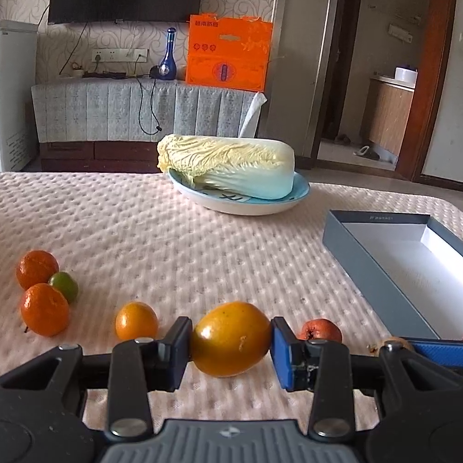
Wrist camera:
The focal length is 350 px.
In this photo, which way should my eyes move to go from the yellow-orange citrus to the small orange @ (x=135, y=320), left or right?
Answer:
Left.
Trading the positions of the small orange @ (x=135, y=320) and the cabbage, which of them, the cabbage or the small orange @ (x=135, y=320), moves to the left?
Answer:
The cabbage.
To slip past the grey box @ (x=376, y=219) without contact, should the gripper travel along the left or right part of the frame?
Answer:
Left.
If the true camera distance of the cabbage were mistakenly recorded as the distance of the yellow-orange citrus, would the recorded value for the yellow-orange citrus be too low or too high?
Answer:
Too high.
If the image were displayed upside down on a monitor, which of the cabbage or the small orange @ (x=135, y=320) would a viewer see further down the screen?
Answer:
The cabbage.
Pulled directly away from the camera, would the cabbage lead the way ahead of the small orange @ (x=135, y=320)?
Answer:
Yes.
